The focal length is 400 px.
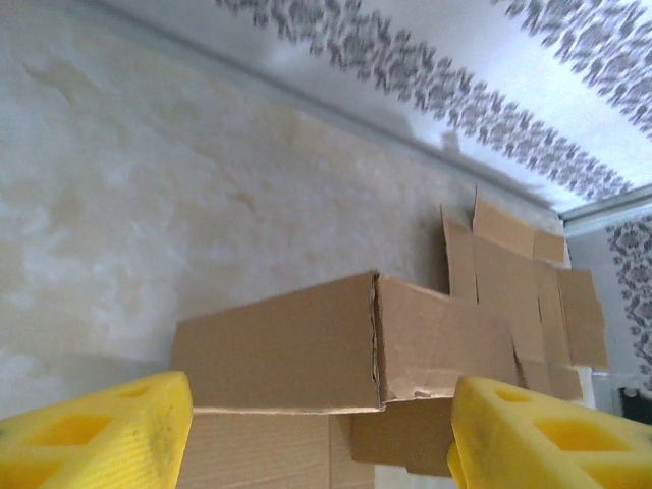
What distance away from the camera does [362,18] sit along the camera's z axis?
1.160 ft

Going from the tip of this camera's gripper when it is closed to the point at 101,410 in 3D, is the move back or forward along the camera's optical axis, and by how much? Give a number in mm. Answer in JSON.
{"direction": "back", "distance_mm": 22}

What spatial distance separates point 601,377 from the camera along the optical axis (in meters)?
0.63

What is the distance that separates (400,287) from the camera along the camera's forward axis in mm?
175

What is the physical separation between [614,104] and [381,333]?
1.597ft

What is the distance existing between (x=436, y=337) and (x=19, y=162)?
0.28 metres

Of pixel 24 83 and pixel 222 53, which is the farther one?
pixel 222 53

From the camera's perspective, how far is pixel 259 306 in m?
0.21

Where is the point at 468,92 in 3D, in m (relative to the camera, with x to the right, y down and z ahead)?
(0.166, -0.173, 0.443)

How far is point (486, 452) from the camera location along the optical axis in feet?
0.26

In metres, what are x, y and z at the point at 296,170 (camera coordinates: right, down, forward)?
(-0.021, -0.074, 0.385)

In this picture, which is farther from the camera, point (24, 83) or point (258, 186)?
point (258, 186)

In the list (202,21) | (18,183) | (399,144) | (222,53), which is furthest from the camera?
(399,144)

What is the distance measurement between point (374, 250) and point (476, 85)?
21.3 cm

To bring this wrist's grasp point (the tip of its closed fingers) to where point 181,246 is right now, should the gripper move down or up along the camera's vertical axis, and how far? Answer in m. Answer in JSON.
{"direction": "up", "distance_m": 0.036}

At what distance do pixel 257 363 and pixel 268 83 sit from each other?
0.31 meters

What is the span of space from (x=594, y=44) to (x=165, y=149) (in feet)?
1.34

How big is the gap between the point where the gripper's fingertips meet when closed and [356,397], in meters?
0.07

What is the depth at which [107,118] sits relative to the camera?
29.5 cm

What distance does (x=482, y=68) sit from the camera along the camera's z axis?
0.41 m

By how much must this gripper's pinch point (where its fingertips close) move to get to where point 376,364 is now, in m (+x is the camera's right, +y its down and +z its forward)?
(0.021, 0.011, 0.061)

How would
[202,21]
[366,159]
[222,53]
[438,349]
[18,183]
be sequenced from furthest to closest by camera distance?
[366,159], [222,53], [202,21], [18,183], [438,349]

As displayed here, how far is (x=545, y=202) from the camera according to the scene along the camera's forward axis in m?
0.70

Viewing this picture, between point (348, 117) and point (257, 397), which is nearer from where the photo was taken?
point (257, 397)

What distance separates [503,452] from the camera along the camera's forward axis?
71mm

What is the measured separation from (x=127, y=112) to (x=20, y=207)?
0.342 ft

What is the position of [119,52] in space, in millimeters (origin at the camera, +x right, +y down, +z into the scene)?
(-158, -155, 314)
